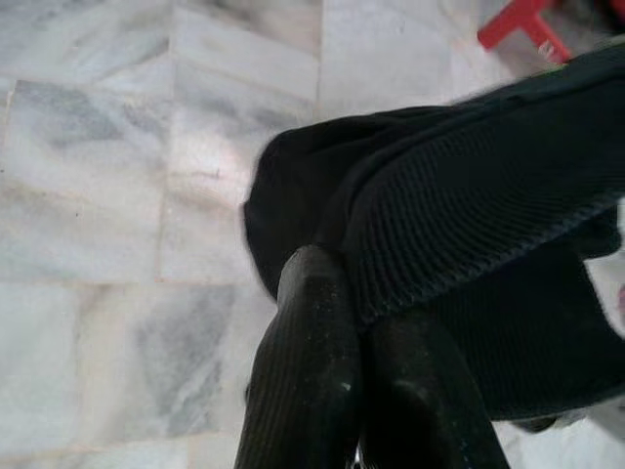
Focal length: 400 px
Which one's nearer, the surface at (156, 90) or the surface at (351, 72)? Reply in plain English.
Closer: the surface at (156, 90)

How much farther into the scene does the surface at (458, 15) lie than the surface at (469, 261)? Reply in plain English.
Looks like 95.5 centimetres.

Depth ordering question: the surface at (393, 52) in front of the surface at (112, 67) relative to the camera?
no

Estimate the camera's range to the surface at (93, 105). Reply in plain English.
I'd estimate 72.0 centimetres.

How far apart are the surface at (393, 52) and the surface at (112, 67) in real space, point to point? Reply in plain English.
Estimated: 61.2 centimetres.

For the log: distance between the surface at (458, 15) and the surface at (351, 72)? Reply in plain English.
Around 37.7 centimetres.

